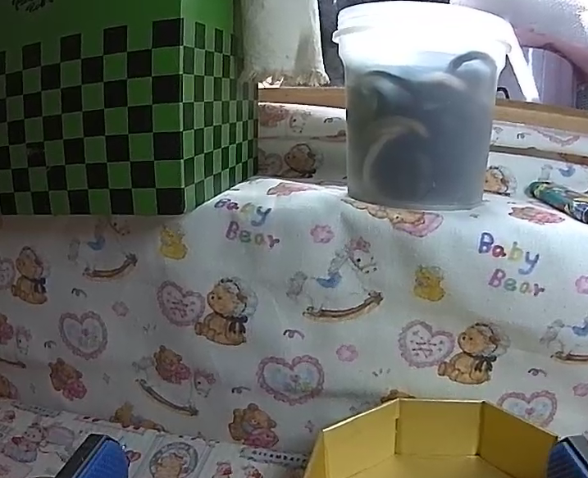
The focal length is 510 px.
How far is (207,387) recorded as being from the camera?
28.2cm

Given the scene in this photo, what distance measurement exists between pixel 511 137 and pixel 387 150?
0.421 ft

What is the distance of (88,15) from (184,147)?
87 mm

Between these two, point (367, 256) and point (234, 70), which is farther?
point (234, 70)

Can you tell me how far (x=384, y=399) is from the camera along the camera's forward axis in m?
0.263

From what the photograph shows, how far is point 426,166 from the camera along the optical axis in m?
0.248

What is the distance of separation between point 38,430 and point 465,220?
0.289 meters

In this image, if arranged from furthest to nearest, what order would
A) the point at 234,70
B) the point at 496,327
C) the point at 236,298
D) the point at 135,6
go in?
the point at 234,70 > the point at 236,298 > the point at 496,327 > the point at 135,6

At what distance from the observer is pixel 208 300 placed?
0.877ft

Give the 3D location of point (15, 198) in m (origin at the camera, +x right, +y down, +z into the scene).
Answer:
(-0.158, -0.026, 0.255)

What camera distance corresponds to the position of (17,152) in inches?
9.67

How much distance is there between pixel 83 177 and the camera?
24.2cm

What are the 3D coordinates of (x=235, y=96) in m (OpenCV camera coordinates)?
(-0.036, -0.087, 0.298)

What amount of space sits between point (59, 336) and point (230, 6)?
0.226 m

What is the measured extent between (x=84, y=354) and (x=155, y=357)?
0.052m

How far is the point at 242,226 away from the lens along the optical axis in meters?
0.255

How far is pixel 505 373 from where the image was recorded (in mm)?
246

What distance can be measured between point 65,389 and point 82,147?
16.9cm

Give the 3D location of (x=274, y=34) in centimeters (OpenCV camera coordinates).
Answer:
(-1.3, -11.7, 27.1)

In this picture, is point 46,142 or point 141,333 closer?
point 46,142

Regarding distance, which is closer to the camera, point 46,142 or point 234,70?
point 46,142

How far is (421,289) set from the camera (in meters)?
0.242

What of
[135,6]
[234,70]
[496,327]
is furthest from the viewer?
[234,70]
